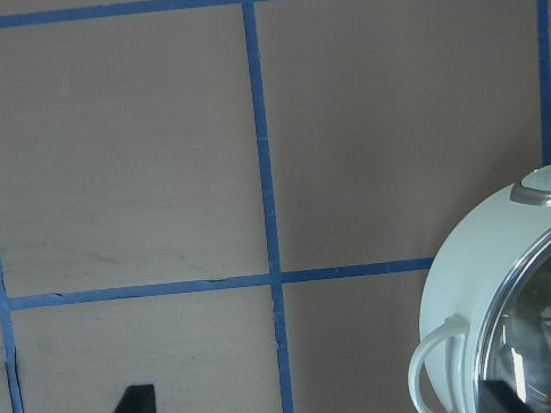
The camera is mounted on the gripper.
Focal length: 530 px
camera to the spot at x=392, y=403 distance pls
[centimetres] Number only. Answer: 47.0
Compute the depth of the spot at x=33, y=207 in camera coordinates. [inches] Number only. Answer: 17.7
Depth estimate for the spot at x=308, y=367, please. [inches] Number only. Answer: 18.4
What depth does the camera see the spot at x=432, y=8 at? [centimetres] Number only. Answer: 43.4
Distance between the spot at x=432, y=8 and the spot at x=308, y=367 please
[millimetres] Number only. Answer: 324
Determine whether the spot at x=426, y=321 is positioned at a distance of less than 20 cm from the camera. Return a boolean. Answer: false
